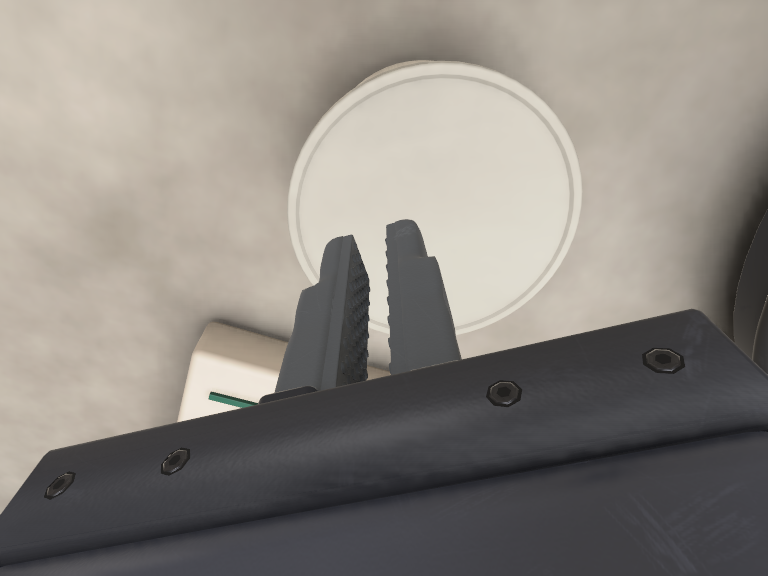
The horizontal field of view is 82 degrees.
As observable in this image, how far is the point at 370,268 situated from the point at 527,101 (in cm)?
12.6

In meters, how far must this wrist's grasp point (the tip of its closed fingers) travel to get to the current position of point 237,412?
0.09

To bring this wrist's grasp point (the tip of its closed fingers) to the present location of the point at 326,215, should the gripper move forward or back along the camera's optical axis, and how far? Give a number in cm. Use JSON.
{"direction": "forward", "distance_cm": 10.0}

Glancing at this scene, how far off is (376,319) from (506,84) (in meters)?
0.16

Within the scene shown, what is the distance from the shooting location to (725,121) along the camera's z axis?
0.34m

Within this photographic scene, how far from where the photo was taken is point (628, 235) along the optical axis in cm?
39.7

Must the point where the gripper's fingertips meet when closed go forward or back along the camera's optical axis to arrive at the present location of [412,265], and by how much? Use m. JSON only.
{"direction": "back", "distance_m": 0.036}

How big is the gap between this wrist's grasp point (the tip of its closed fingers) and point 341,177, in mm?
102

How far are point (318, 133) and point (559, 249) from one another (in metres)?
0.16

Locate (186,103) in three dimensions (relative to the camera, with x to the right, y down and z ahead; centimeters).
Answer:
(-14.8, -13.9, 33.2)

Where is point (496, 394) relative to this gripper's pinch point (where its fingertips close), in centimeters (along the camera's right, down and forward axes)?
(1.8, 2.7, -9.5)

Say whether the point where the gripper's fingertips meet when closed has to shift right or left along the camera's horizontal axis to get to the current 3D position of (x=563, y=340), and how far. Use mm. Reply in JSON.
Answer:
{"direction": "right", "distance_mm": 29}

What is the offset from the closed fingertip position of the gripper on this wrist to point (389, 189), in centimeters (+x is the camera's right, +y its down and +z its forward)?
(0.5, -4.3, 9.2)

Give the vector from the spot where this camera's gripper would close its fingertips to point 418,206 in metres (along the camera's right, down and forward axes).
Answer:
(0.022, -0.034, 0.097)

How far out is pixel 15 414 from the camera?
0.51m

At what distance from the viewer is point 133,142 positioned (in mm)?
346

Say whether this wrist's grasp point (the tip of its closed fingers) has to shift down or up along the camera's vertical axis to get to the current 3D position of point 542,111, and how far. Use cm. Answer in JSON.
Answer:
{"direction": "up", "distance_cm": 7.7}

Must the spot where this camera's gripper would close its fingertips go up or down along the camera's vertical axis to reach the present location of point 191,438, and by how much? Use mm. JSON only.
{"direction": "down", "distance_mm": 36}

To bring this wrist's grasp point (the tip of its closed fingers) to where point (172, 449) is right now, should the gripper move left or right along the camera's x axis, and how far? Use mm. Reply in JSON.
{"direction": "left", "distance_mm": 31}

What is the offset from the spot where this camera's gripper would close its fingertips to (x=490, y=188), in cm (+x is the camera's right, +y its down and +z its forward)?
(6.2, -4.4, 9.2)
